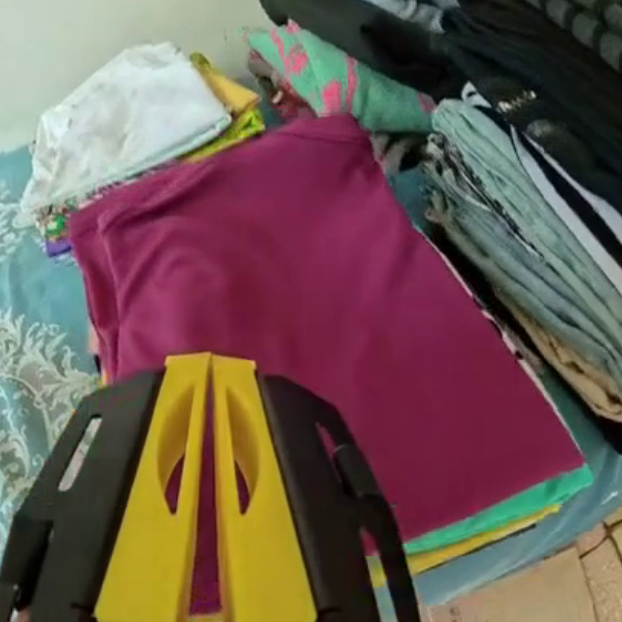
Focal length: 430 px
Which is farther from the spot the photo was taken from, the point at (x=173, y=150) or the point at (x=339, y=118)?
the point at (x=173, y=150)
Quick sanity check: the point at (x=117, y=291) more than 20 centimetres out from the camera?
yes
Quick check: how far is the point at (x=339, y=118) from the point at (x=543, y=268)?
around 31.1 centimetres
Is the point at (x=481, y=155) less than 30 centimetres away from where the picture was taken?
no
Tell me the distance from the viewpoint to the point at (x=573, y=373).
around 46.3 centimetres
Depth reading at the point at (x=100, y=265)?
around 40.8 centimetres
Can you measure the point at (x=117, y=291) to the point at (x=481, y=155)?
around 45.5 centimetres
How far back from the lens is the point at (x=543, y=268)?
around 46.7 centimetres
